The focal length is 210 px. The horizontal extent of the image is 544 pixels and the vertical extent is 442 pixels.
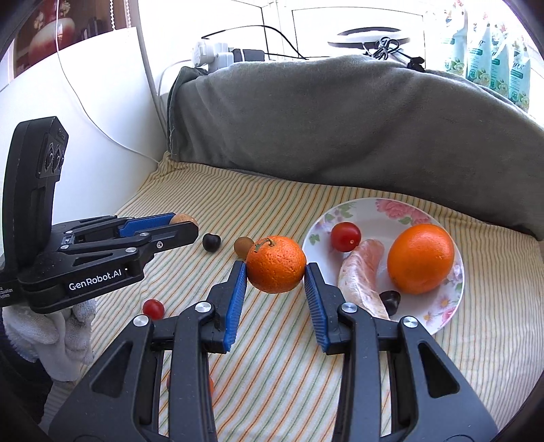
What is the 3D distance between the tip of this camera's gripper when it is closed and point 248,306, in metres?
0.090

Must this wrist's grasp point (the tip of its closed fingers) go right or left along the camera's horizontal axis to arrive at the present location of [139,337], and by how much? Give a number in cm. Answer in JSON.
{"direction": "left", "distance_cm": 4.9}

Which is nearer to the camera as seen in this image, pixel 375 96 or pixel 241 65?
pixel 375 96

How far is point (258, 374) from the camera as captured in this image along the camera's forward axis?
0.138 m

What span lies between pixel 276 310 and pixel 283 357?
4.9 cm

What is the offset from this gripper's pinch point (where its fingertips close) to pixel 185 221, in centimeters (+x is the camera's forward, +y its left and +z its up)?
(2.9, 7.2, 3.1)

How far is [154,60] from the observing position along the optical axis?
0.318 meters

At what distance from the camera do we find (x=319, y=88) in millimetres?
215

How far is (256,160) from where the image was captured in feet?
1.147

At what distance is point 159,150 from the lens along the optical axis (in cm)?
43.2

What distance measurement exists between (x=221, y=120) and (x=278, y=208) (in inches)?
7.00

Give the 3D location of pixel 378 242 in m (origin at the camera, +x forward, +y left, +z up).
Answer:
(0.208, -0.115, -0.031)

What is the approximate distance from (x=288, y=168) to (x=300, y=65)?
0.165 m

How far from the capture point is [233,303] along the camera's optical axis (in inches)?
3.25

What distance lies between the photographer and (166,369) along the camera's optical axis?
0.436 feet

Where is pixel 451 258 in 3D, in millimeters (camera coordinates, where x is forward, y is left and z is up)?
(134, -159, -39)

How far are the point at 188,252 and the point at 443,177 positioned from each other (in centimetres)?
36.7

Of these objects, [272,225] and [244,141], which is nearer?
[272,225]

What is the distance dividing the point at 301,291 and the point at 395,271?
0.311 feet

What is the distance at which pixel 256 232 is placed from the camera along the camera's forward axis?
0.888 ft

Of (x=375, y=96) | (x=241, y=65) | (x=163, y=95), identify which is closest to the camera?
(x=375, y=96)

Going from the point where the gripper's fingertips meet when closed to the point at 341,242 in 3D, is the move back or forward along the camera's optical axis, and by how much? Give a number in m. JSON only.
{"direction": "forward", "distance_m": 0.070}

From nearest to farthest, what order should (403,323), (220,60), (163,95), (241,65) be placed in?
(403,323) → (241,65) → (220,60) → (163,95)

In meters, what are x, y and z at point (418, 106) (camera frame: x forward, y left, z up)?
(0.181, -0.172, 0.129)

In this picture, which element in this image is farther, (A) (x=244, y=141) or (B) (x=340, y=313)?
(A) (x=244, y=141)

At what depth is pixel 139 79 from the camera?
1.033 feet

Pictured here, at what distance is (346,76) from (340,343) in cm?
25.1
